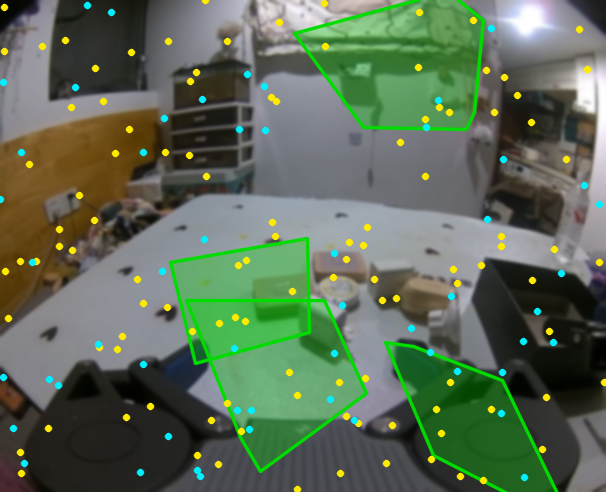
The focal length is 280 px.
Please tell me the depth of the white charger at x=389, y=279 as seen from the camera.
13.3 in
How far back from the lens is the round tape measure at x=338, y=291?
13.4 in
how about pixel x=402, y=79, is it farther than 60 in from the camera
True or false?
False
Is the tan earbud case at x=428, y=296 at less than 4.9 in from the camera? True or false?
False
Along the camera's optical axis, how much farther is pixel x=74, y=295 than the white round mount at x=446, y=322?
2.6 in
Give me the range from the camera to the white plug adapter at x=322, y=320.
10.6 in
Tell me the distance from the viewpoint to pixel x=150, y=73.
41.1 in
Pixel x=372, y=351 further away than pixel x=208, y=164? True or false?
False
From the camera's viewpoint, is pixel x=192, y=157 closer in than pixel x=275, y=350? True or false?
False
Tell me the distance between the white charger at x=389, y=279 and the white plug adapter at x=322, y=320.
4.7 in
